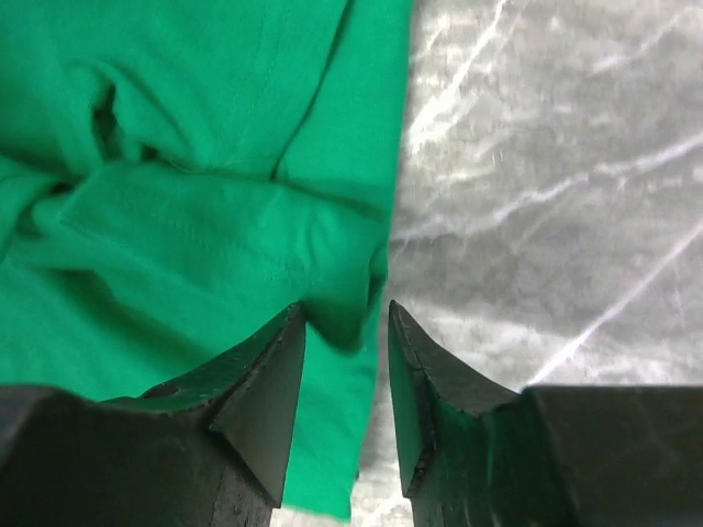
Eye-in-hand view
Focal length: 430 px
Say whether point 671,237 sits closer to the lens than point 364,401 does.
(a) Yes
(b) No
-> (a) Yes
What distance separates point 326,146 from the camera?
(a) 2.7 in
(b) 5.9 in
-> (b) 5.9 in
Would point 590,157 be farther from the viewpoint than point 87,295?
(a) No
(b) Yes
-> (a) No
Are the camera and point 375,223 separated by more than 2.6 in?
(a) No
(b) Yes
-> (b) Yes
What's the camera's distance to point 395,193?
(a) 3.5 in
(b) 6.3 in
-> (b) 6.3 in
